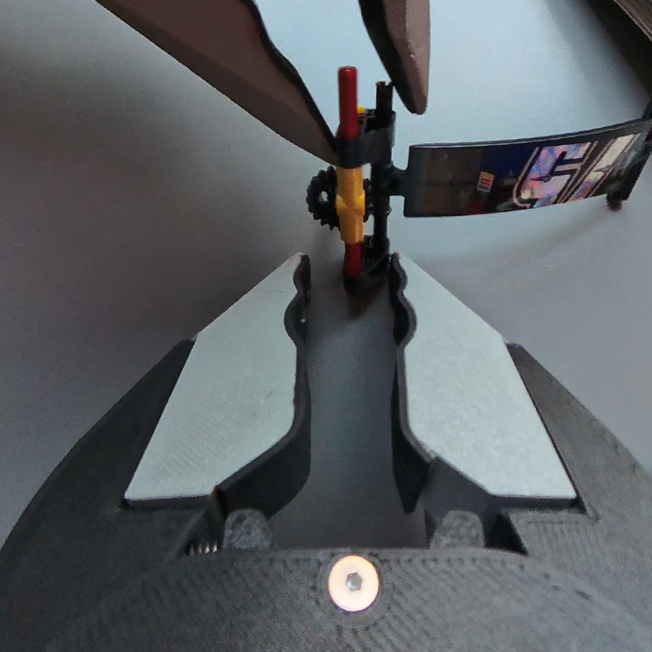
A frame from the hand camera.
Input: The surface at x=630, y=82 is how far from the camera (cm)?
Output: 16.0 cm
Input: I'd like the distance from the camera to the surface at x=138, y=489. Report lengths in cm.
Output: 6.8 cm
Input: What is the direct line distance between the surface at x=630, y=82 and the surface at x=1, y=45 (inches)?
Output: 10.5 in
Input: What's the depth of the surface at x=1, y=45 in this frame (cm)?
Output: 17.7 cm
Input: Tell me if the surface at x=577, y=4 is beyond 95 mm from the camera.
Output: yes
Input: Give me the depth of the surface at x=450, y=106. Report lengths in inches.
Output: 6.4 in
